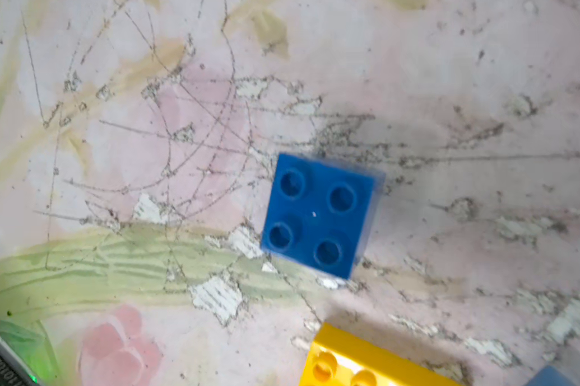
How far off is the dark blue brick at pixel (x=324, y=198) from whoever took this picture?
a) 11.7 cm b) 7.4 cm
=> a) 11.7 cm
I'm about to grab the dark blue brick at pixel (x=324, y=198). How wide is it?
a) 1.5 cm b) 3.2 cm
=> b) 3.2 cm
